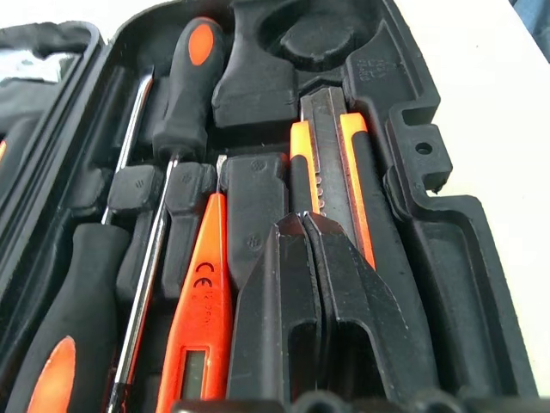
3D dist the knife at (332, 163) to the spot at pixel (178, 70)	3.5 in
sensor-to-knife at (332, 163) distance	4.7 in
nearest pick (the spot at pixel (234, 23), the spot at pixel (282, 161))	The spot at pixel (282, 161)
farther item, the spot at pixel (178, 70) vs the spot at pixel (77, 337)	The spot at pixel (178, 70)
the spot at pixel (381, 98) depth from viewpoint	5.0 in
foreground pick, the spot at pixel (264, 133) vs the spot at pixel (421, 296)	The spot at pixel (421, 296)
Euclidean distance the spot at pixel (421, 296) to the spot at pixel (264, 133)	3.5 in
